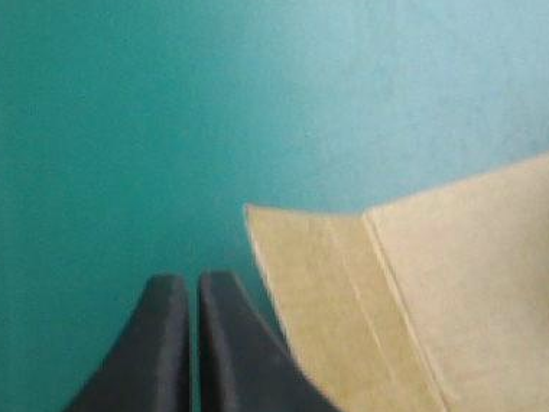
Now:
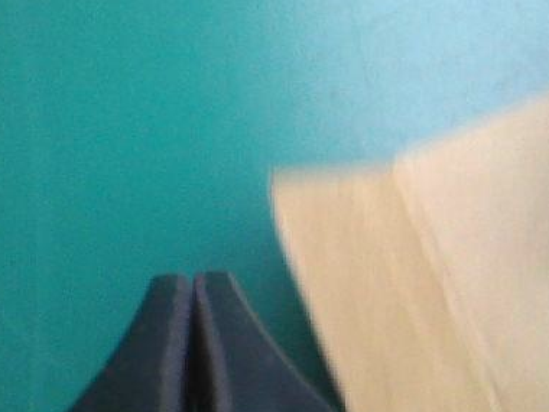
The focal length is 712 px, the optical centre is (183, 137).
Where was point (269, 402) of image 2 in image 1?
on the gripper
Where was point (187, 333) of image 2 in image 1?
on the gripper
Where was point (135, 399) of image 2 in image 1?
on the gripper
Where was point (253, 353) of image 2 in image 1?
on the gripper
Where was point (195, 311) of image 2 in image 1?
on the gripper
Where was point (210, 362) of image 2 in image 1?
on the gripper
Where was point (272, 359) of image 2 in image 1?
on the gripper
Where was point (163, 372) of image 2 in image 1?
on the gripper
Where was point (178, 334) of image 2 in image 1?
on the gripper
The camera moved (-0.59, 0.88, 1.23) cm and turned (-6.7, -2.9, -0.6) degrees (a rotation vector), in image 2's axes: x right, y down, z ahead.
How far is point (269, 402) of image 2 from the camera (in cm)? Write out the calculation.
Match in image 1: it moves with the camera, so can't triangulate
Depth ≈ 7.8 cm
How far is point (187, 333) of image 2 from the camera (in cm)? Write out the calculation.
Match in image 1: it moves with the camera, so can't triangulate
Depth ≈ 9.6 cm
